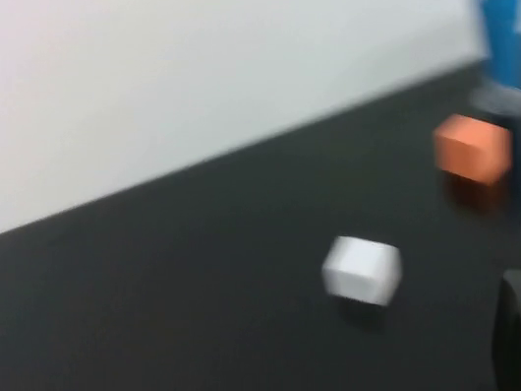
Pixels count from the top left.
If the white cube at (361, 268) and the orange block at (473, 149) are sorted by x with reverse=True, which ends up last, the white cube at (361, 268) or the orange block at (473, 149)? The white cube
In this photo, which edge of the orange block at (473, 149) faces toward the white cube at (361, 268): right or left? Left
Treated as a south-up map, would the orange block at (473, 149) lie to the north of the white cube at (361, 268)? No
